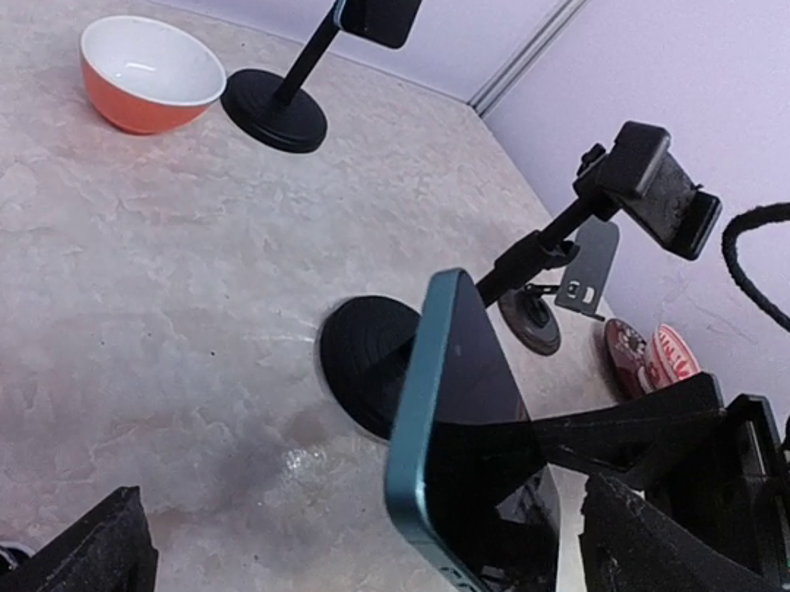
Up/down to aim the gripper at the stand at (268,104) (camera frame)	Up
the phone at (379,2) gripper-relative location	1.5 cm to the right, 10.7 cm up and 34.9 cm forward
the stand at (268,104) along-axis offset from the gripper tips	41.8 cm
L/R of the stand at (268,104) w.r.t. gripper	Left
